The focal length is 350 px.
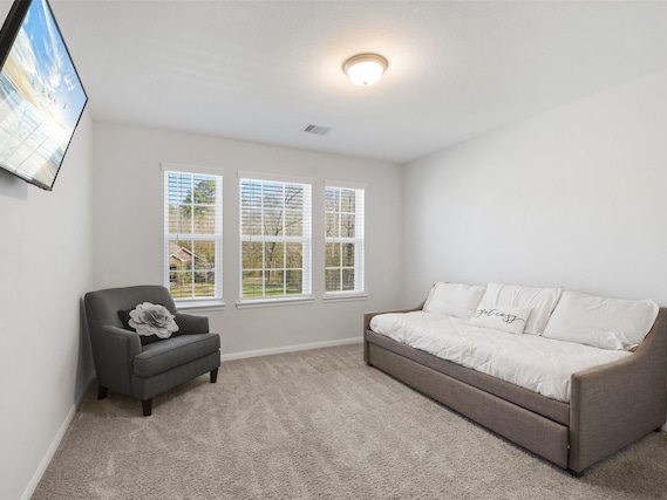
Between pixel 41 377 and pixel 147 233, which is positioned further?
pixel 147 233

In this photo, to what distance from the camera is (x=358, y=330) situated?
4888 mm

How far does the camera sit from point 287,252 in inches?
175

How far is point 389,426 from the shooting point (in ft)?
8.34

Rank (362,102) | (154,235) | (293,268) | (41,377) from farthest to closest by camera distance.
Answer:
(293,268)
(154,235)
(362,102)
(41,377)

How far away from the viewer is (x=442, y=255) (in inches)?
180

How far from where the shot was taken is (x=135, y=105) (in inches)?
120

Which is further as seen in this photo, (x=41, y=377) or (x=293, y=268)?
(x=293, y=268)

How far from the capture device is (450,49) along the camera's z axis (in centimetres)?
230

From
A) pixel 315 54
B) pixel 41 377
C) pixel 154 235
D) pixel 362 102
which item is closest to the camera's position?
pixel 41 377

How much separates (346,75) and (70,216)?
234cm

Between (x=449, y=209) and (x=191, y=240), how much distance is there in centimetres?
312

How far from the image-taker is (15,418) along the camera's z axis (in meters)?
1.58

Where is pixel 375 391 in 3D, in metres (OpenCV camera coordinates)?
(0.37, 1.27, 3.17)

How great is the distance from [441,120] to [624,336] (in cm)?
233

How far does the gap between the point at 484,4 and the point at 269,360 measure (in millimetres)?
3638

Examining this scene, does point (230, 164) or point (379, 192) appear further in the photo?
point (379, 192)

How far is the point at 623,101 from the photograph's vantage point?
2866mm

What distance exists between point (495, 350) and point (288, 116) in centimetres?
268

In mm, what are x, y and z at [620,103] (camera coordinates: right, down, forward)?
(2248, -1152, 2879)

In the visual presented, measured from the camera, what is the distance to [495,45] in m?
2.26

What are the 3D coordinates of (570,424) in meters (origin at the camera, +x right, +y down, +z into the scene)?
(1.32, 0.97, 2.03)

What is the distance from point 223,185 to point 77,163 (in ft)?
4.76
